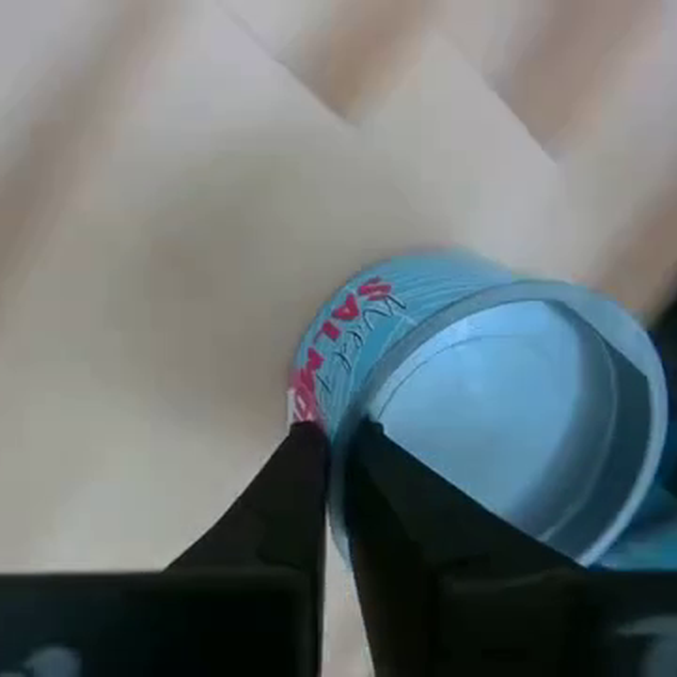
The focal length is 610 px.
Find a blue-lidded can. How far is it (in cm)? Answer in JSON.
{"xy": [503, 369], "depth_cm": 11.9}
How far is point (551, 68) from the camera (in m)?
0.12
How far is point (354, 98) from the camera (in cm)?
10.8
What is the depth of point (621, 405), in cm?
12.3
